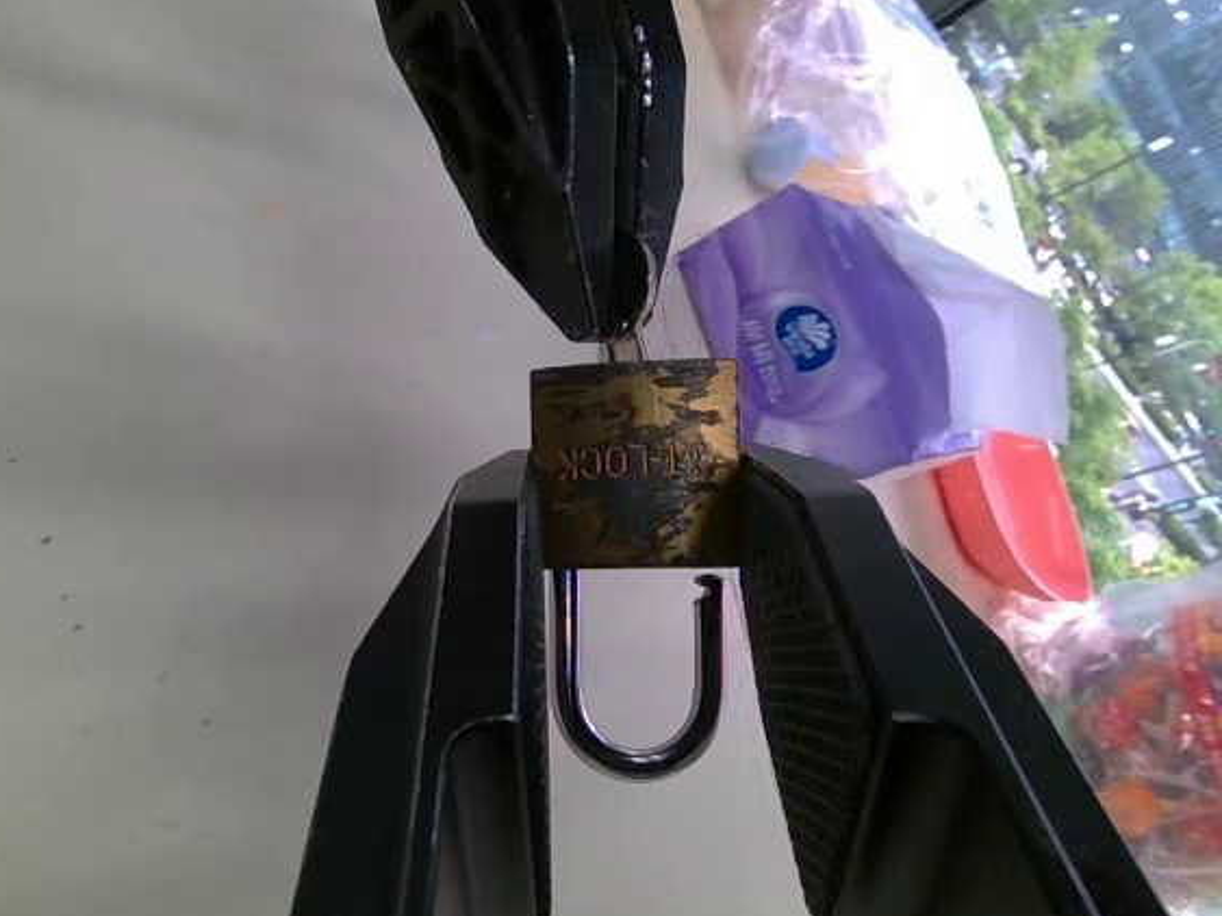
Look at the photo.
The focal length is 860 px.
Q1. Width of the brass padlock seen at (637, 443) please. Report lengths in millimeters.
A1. around 23 millimeters

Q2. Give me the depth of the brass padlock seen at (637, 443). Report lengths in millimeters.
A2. around 95 millimeters

